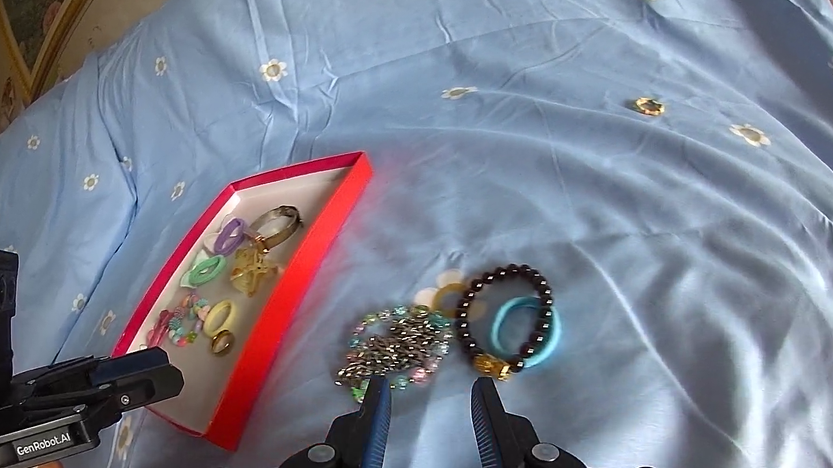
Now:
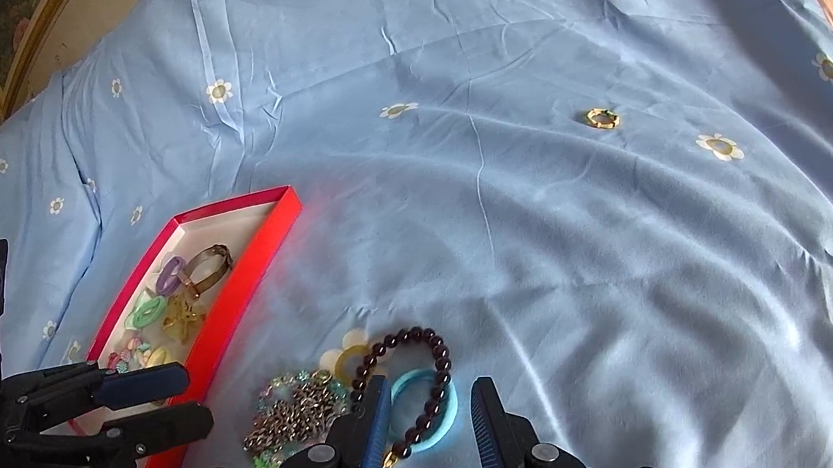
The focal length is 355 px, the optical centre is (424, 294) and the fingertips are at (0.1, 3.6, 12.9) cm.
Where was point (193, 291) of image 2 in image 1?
[261, 247]
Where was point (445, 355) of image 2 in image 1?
[544, 284]
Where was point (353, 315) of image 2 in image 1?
[445, 258]
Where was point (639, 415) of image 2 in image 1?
[712, 329]
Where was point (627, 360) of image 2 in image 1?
[696, 289]
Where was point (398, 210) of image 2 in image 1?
[477, 173]
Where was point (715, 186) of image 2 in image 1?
[749, 164]
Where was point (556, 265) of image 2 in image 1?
[626, 218]
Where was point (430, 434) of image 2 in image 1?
[542, 349]
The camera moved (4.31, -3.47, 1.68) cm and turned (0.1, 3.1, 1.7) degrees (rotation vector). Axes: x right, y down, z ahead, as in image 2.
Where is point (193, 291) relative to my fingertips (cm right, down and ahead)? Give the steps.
Same point in image 1: (261, 247)
Lens distortion: too large to triangulate
Depth ≈ 26.6 cm
Right of the camera ≈ -20.5 cm
Down from the camera ≈ -0.2 cm
Offset = (right, down, depth) - fingertips = (-20.5, -0.2, 26.6) - (0.1, 3.6, 12.9) = (-20.6, -3.8, 13.7) cm
If I closed now, would that point be between the fingertips? no
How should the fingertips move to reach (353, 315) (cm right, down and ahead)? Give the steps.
Same point in image 1: (445, 258)
Lens distortion: small
Corrected for the turn = (445, 258) rotated by (-0.1, -3.1, -1.7) degrees = (425, 258)
Disparity in x = 425 - 353 = 72 px
Pixels from centre = 425 - 424 = 1 px
Depth = (focal length * move right - pixels from centre * move ahead) / disparity = (355 * 4.31 - 1 * 1.68) / 72 = (1530.05 - 1.68) / 72 = 1528.37 / 72 = 21.2 cm
Right of the camera = (x - centre x) * depth / focal length = (353 - 424) * 21.2 / 355 = -4.2 cm
Down from the camera = (y - centre y) * depth / focal length = (315 - 294) * 21.2 / 355 = 1.3 cm
Offset = (right, down, depth) - fingertips = (-4.2, 1.3, 21.2) - (0.1, 3.6, 12.9) = (-4.3, -2.3, 8.3) cm
If I closed now, would that point be between the fingertips? no
